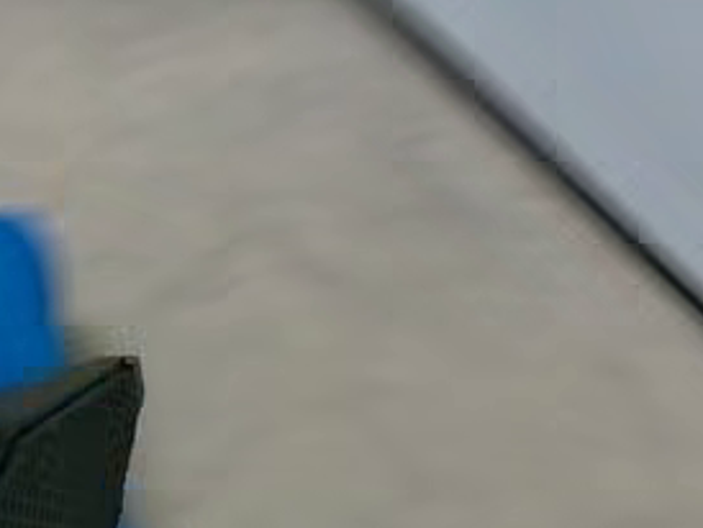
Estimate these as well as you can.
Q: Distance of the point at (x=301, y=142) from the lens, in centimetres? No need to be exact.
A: roughly 23 centimetres
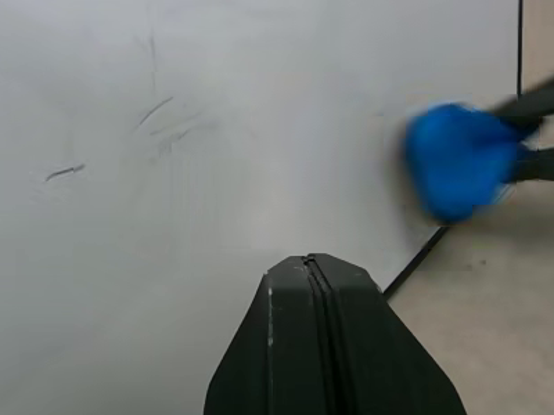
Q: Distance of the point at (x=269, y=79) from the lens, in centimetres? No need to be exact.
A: roughly 13 centimetres
